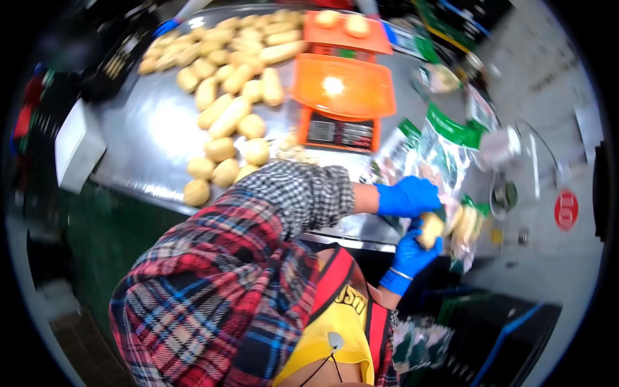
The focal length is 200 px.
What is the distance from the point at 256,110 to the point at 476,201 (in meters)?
0.927

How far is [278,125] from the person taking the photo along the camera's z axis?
2.022 feet

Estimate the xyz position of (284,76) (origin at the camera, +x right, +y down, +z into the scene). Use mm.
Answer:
(-78, -414, 624)

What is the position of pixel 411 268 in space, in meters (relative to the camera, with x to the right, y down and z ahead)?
(0.229, 0.166, 0.365)

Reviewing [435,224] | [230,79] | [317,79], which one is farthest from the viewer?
[230,79]

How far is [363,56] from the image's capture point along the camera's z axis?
0.583 m

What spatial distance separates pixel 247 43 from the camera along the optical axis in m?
0.614

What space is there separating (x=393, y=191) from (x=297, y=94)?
363 millimetres

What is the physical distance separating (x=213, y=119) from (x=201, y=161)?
138 millimetres

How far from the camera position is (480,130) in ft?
1.978

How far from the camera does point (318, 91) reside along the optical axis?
50.9cm

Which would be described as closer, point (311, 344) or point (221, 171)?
point (311, 344)

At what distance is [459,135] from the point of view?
41.5 cm

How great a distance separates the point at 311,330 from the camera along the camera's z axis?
0.495 feet

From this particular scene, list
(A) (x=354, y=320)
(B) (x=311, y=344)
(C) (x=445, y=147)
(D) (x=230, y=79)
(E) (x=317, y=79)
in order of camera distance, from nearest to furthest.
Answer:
(B) (x=311, y=344) < (A) (x=354, y=320) < (C) (x=445, y=147) < (E) (x=317, y=79) < (D) (x=230, y=79)

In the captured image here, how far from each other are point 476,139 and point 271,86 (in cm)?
65.3

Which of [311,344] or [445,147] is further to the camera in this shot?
[445,147]

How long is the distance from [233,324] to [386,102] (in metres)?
0.607

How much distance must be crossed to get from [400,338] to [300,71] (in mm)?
827

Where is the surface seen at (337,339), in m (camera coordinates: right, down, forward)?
(0.033, 0.161, 0.170)

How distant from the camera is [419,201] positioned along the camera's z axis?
33.0 centimetres

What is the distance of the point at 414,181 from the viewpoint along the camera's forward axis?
357 millimetres

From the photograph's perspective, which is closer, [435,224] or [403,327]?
[435,224]
